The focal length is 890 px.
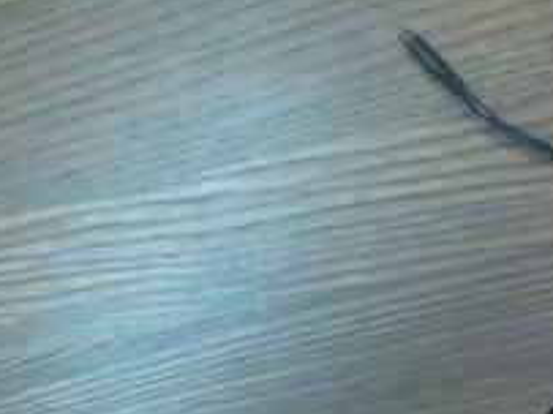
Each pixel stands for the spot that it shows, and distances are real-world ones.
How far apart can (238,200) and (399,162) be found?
0.270 ft

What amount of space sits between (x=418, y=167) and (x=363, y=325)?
8.3 centimetres

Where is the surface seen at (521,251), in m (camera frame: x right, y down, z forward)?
(0.115, 0.020, 0.459)

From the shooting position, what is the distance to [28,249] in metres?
0.456

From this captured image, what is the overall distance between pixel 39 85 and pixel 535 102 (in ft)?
0.834

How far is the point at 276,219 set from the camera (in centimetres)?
45.9

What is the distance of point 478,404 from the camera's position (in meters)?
0.452

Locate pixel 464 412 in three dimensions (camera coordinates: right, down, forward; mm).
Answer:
(85, 96, 451)

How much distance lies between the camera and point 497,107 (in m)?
0.467

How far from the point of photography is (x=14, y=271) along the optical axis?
0.455 m

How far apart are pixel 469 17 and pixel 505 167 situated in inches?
3.09

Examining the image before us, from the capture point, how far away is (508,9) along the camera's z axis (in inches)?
18.58

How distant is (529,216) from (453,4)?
0.113 m

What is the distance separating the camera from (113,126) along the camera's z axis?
463mm

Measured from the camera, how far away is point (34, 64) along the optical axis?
0.466 meters

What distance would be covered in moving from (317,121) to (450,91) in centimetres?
6.8

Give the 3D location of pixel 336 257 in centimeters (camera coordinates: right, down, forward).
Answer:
(2.8, 2.4, 45.8)

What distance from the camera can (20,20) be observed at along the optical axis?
1.539 feet
